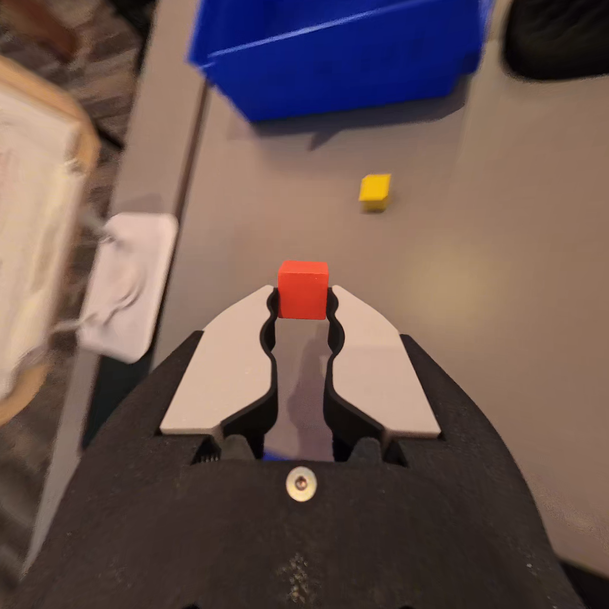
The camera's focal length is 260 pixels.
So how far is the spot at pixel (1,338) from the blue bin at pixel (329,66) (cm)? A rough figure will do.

The segment joining the spot at pixel (1,338) and the blue bin at pixel (329,66) has a length of 42cm.

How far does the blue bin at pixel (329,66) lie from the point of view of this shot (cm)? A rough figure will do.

In this image, the depth of the blue bin at pixel (329,66) is roughly 26cm.

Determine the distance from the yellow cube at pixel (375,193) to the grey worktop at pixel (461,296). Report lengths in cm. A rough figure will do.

The grey worktop at pixel (461,296) lies at a distance from the yellow cube at pixel (375,193) of about 14cm.

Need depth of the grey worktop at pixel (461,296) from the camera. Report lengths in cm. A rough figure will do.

From where the picture was taken, the grey worktop at pixel (461,296) is about 25cm away.

